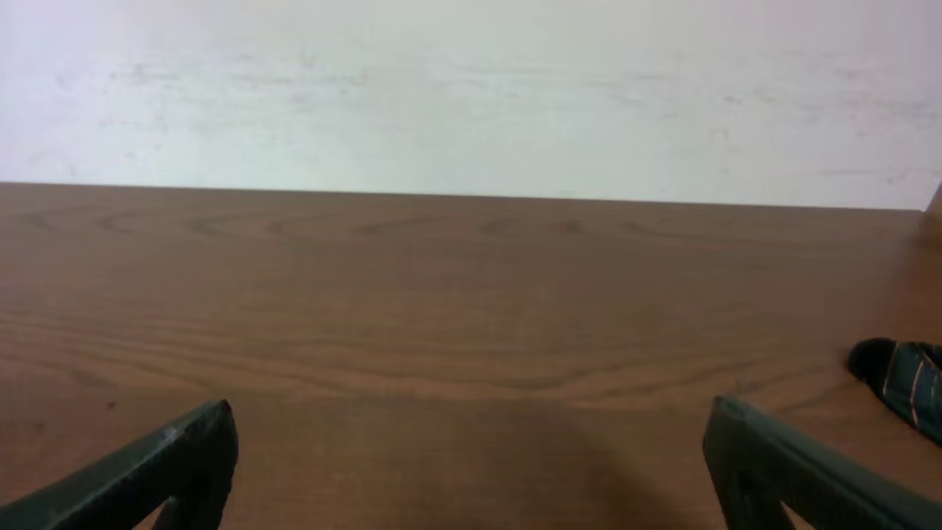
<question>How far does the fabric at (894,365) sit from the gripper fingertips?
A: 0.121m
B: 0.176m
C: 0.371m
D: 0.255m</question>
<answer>C</answer>
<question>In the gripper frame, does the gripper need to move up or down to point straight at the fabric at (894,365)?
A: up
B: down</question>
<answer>B</answer>
